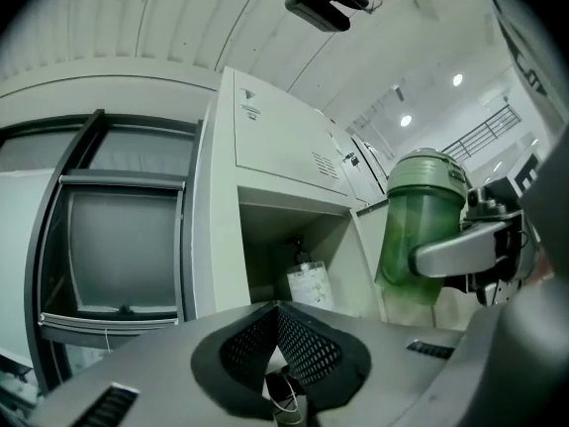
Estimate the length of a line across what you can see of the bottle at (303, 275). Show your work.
Real size ≈ 6.7 cm
Opposite edges: (287, 279), (325, 270)
Apparent size = √((325 − 287)² + (279 − 270)²) = 39 px
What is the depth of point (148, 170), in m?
0.845
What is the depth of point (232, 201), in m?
0.151
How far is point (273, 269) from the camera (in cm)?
57.8
